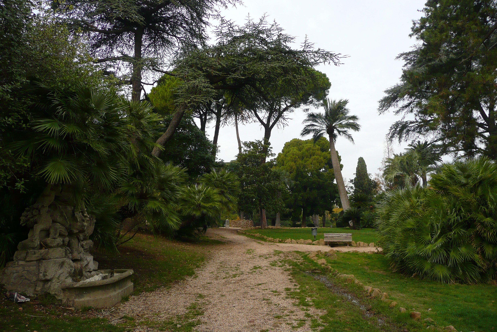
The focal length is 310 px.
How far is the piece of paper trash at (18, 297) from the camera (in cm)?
458.6
